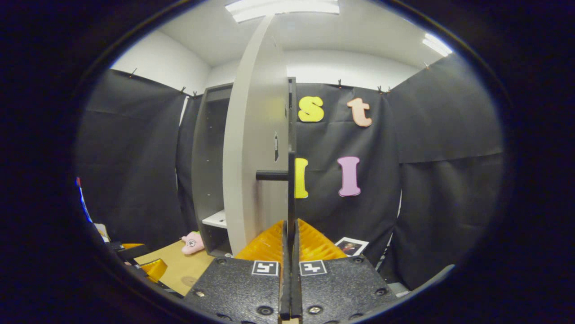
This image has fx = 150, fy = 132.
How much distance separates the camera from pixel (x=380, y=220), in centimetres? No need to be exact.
74 centimetres

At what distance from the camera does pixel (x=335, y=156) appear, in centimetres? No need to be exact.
85 centimetres

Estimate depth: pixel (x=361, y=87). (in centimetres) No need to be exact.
84 centimetres

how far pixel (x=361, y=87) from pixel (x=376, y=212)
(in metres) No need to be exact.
1.02 metres

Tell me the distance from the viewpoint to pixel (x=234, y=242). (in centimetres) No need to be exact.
8 centimetres

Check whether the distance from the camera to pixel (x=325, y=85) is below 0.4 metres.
no

